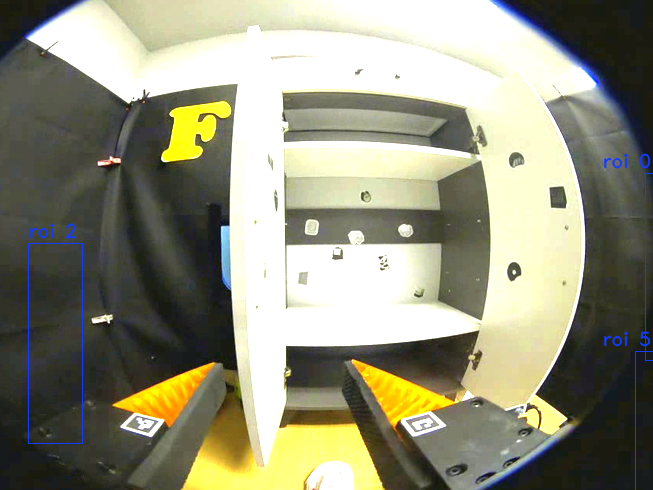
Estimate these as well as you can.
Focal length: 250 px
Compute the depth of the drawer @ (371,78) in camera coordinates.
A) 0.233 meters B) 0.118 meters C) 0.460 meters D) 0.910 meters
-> C) 0.460 meters
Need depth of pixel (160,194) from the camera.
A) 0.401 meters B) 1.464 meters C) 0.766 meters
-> C) 0.766 meters
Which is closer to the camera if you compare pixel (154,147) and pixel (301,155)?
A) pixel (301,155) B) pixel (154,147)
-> A) pixel (301,155)
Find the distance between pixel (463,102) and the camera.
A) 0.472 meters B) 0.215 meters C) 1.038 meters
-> A) 0.472 meters
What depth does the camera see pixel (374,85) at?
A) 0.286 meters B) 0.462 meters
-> B) 0.462 meters
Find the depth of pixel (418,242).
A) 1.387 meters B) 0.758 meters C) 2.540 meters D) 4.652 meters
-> B) 0.758 meters
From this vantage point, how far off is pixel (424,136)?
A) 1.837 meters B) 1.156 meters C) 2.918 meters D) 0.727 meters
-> D) 0.727 meters
